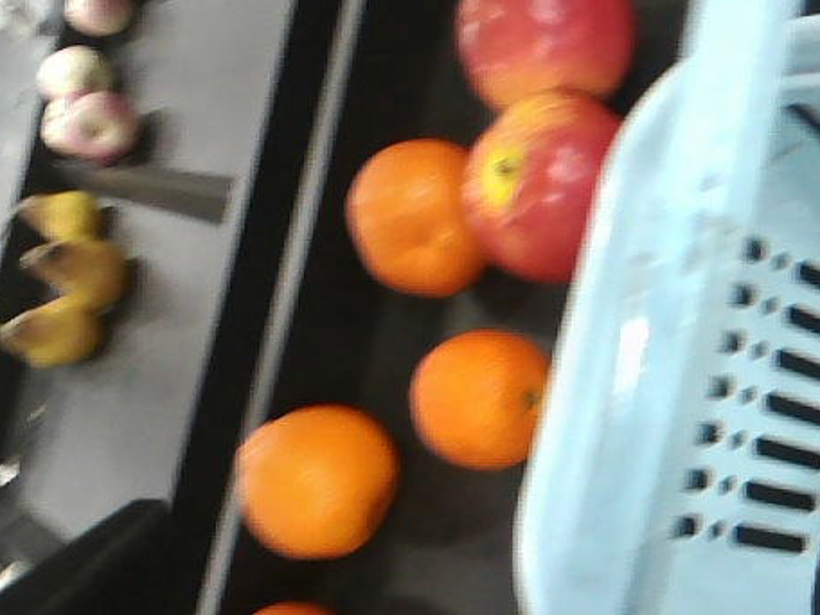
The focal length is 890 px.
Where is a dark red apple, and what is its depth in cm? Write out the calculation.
Location: (545, 20)
Opposite edges: (458, 34), (633, 18)
Apparent span = sqrt((633 - 458)^2 + (34 - 18)^2) = 176 px
Physical span: about 9.2 cm
Depth = focal length * physical span / apparent span = 890 * 9.2 / 176 = 46.5 cm
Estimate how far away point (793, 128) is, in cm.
27.0
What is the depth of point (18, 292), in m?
1.197
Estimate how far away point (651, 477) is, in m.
0.121
